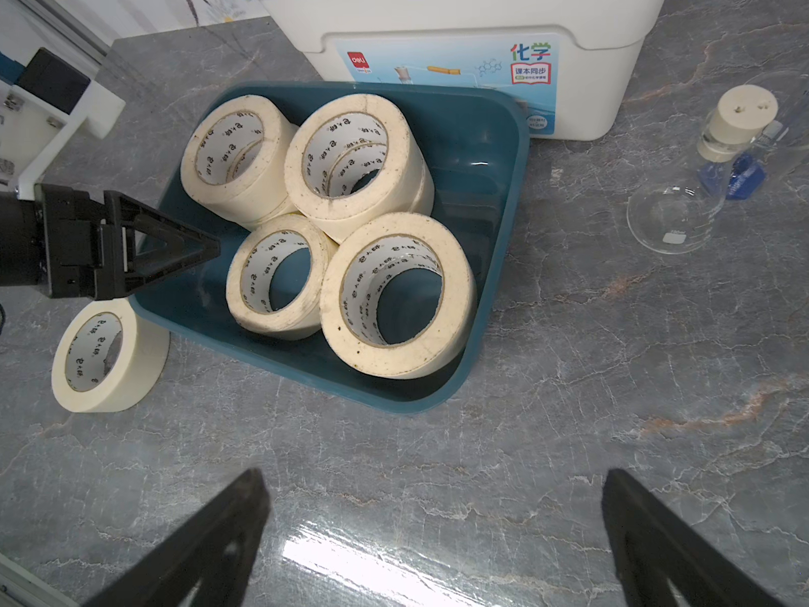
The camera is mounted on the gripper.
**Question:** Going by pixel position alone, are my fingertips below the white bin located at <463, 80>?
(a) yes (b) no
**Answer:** a

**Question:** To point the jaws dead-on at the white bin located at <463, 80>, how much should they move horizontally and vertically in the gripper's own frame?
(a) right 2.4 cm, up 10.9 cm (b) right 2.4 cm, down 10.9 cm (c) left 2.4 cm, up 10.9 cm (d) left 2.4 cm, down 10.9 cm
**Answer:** a

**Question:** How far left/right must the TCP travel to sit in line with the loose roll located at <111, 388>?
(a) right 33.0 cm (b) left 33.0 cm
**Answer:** b

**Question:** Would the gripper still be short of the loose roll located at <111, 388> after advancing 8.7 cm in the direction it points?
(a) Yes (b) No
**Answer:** a

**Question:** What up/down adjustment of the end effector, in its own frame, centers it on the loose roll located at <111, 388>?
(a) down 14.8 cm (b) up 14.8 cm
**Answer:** a

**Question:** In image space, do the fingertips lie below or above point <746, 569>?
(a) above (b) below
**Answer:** a

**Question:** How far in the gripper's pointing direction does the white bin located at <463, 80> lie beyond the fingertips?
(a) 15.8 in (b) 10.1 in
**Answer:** b

